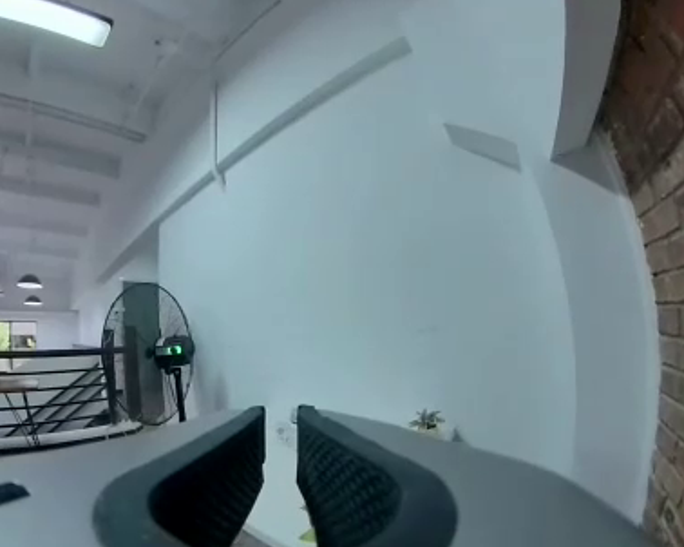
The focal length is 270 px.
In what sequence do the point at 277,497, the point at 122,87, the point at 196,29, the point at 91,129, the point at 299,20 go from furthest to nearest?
the point at 91,129 > the point at 122,87 > the point at 196,29 > the point at 299,20 > the point at 277,497

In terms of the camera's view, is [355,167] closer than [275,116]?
Yes

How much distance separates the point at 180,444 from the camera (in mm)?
67

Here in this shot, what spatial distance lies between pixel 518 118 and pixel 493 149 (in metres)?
0.12

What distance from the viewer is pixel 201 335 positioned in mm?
1475

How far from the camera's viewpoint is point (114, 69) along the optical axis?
5.038 ft

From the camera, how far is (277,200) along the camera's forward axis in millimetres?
1225

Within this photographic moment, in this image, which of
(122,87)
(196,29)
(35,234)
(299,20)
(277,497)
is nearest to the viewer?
(277,497)

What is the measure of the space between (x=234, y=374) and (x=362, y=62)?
156.1 centimetres

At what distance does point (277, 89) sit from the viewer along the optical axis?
1215 mm

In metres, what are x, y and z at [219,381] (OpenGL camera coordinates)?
(-0.655, -0.603, -1.349)

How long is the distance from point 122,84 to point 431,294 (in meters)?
3.05

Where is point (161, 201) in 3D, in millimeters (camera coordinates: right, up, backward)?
(-1424, 588, -1858)

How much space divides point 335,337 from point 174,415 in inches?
63.45

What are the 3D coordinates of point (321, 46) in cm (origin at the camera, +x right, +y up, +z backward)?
(-5.4, 107.6, -108.6)

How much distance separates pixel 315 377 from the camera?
3.387 ft

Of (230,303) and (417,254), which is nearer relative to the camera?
(417,254)

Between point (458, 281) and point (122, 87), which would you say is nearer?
point (458, 281)

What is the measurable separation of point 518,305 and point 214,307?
1.40 metres

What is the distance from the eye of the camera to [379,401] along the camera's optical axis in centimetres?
89.2

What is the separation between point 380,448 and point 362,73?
1.29 m

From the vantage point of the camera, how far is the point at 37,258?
10.139 feet

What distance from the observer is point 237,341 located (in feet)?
4.25
